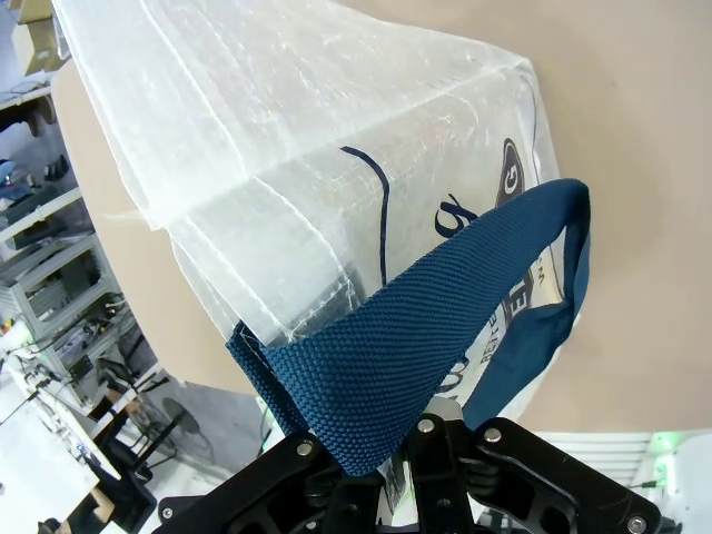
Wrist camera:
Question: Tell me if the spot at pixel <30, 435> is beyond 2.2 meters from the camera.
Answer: nope

